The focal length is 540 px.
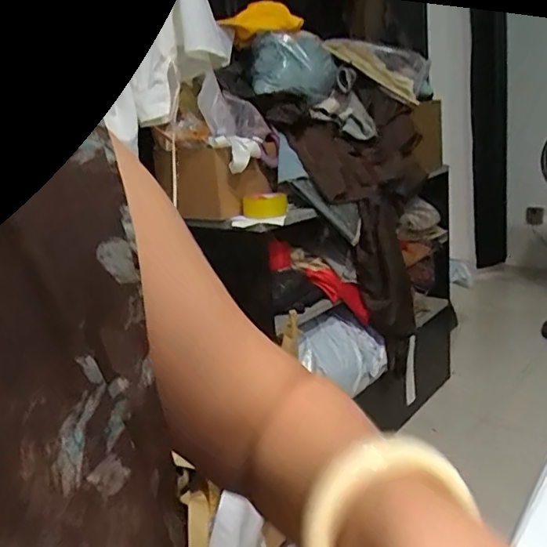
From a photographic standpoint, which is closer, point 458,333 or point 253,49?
point 253,49

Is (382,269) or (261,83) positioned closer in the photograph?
(261,83)

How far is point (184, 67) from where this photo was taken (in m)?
1.030

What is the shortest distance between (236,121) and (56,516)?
95.3 cm

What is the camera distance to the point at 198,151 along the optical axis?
1065 millimetres

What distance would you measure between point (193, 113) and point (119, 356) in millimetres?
904

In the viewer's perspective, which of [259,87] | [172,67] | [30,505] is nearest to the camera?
[30,505]

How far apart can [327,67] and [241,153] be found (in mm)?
263

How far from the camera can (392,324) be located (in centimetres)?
133.3

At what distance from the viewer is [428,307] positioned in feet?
5.081

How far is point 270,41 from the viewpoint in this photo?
1133mm

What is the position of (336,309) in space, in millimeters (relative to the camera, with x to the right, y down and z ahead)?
(153, 89, 1308)

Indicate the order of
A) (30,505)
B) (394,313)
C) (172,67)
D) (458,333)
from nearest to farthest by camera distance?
(30,505) < (172,67) < (394,313) < (458,333)

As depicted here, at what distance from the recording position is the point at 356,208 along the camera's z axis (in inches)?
44.91

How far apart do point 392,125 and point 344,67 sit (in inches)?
6.32

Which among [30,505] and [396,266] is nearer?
[30,505]

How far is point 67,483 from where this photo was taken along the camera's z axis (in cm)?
18.6

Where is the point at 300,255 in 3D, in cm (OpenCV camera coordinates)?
(6.1, -4.2, 122.2)

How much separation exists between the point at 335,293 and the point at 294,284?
0.104 meters

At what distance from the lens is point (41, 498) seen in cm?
17.3

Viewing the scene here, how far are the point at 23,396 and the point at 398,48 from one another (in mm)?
1246

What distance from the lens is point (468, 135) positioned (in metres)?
1.508

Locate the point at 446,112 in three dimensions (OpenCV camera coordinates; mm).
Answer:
(538, -501, 1674)
